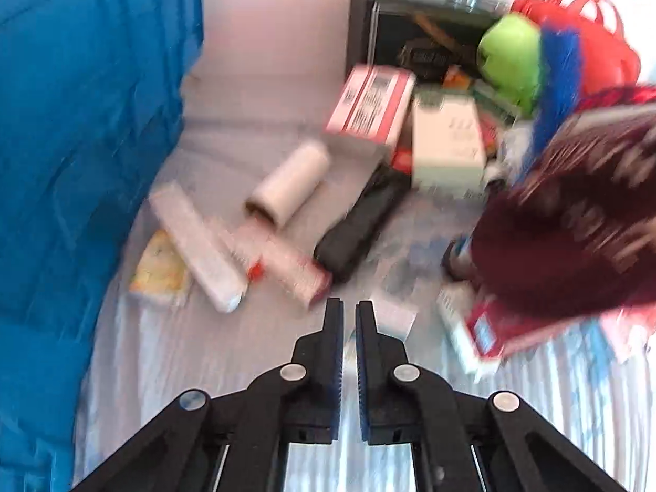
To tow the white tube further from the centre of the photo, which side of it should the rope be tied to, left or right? Left.
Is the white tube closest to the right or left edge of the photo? Left.
